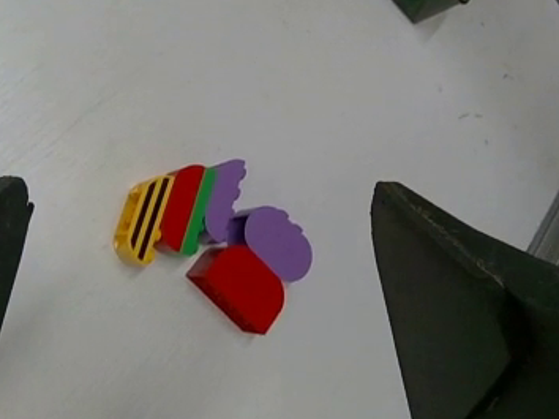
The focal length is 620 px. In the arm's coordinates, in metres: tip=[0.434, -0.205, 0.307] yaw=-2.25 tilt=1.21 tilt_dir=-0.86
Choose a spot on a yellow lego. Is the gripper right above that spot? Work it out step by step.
Yellow lego: at (138, 233)
Spot straight below the gripper: (11, 262)
Gap right in the picture ≈ 0.075 m
Gap up in the picture ≈ 0.020 m
Picture right, in the arm's axes = (cos(yaw), sin(yaw)) = (cos(-2.25), sin(-2.25)) = (-0.628, -0.778)
Picture up, in the arm's axes = (-sin(yaw), cos(yaw)) = (0.778, -0.628)
Move = gap right × picture right + gap up × picture up = 0.075 × (-0.628, -0.778) + 0.020 × (0.778, -0.628) = (-0.032, -0.071) m
Goal = tip + move = (0.434, -0.205) + (-0.032, -0.071) = (0.402, -0.276) m
Length of the move = √((-0.032)² + (-0.071)²) = 0.078 m
Lined up (within 0.02 m)? 0.078 ≥ 0.02, so no
